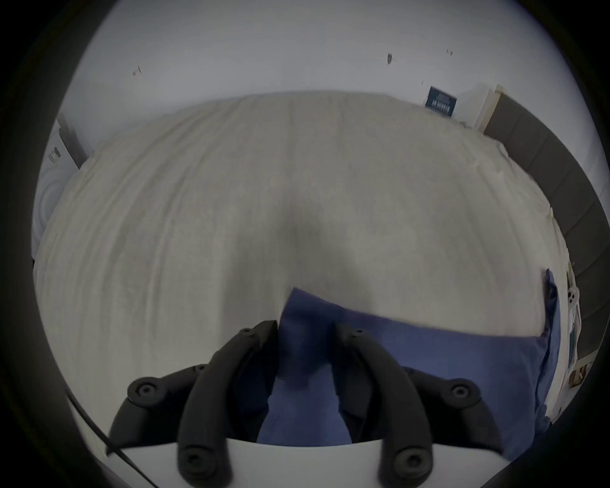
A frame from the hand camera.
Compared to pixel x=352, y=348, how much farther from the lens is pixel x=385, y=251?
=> The extra depth of pixel x=385, y=251 over pixel x=352, y=348 is 69 mm.
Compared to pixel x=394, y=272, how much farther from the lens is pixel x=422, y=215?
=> The extra depth of pixel x=422, y=215 over pixel x=394, y=272 is 34 mm.
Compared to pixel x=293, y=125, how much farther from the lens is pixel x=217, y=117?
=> The extra depth of pixel x=217, y=117 over pixel x=293, y=125 is 46 mm.
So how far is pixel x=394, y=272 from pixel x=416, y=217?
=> The straight-line distance between pixel x=394, y=272 and pixel x=416, y=217 is 75 mm.
